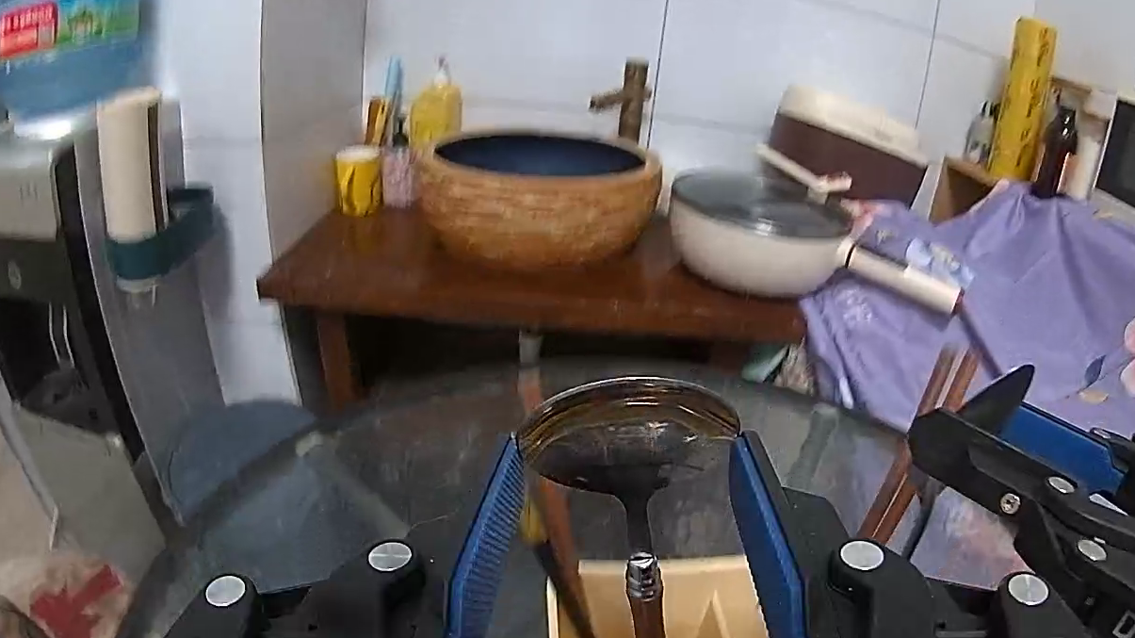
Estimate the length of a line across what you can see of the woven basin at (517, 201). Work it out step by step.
True size: about 34.2 cm
Opposite edges: (420, 200), (656, 200)
Apparent size = 656 - 420 = 236 px
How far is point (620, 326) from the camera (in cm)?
77.3
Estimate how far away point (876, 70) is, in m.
1.090
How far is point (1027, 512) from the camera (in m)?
0.102
